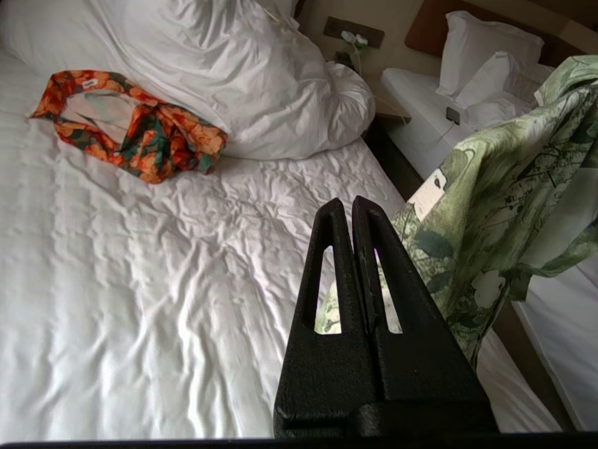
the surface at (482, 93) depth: 2017 millimeters
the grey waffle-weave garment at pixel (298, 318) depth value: Not found
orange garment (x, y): (128, 125)
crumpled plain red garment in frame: False
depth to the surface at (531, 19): 2265 millimeters
